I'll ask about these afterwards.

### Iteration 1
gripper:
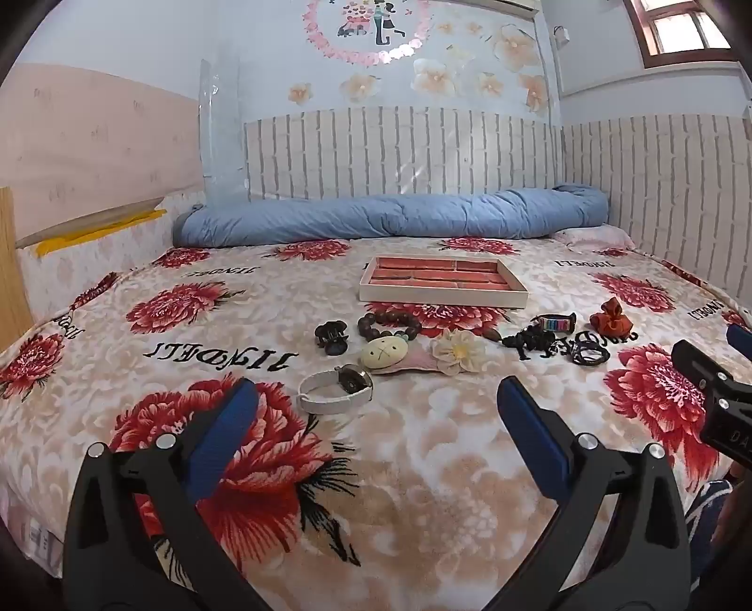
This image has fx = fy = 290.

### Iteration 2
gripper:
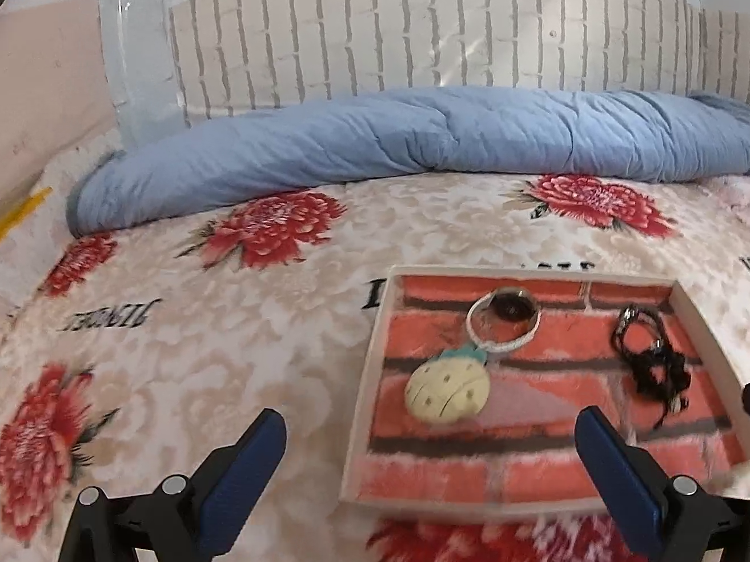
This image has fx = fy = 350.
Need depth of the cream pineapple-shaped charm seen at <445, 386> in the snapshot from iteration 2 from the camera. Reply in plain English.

0.234 m, roughly.

